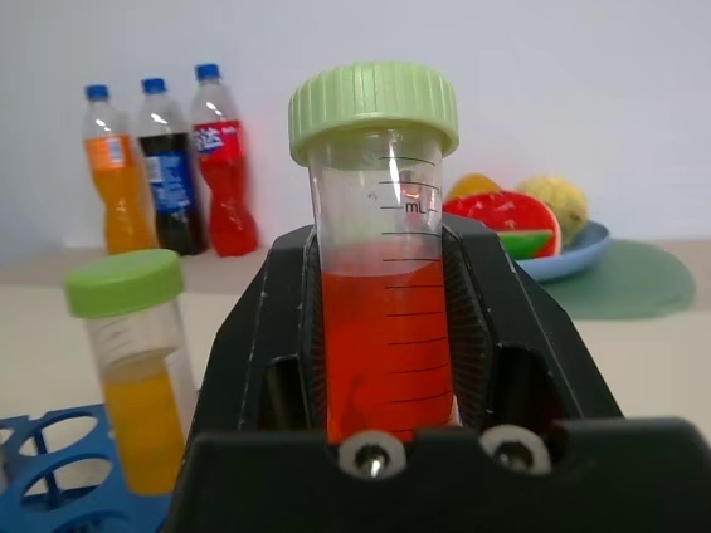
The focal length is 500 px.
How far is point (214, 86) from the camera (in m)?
0.648
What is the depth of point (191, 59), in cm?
66.9
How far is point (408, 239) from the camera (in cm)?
8.8
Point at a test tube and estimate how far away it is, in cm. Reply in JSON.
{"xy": [122, 294], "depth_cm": 14.9}
